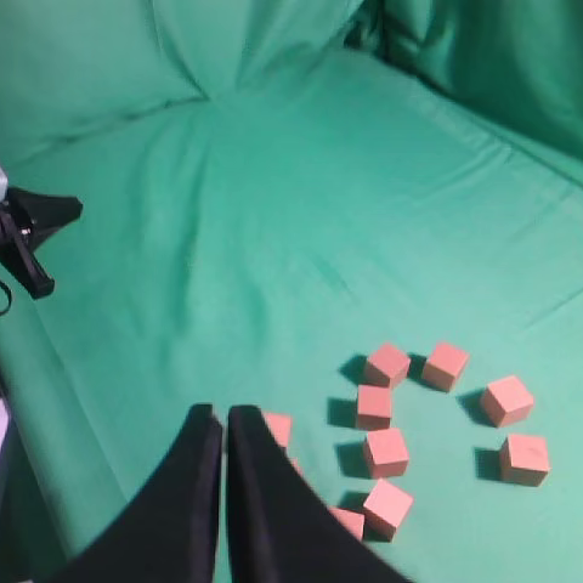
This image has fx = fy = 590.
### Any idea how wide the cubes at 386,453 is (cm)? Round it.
I'd estimate 4 cm.

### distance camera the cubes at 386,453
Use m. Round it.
0.51 m from the camera.

